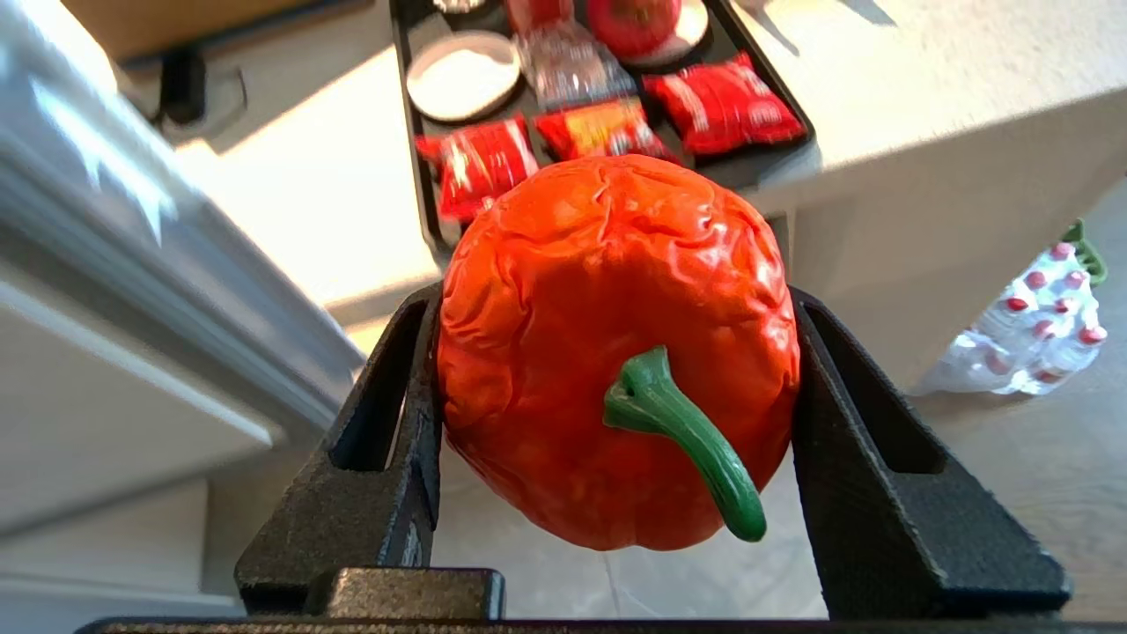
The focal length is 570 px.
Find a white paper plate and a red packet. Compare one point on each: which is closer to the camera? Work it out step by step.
White paper plate: at (463, 73), depth: about 53.5 cm
Red packet: at (729, 115), depth: about 41.8 cm
Compare the depths: 41.8 < 53.5
Closer to the camera: red packet
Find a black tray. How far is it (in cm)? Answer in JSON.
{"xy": [420, 25], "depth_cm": 59.7}
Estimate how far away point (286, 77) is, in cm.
59.5
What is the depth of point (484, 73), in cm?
53.3
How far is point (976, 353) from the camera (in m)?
1.055
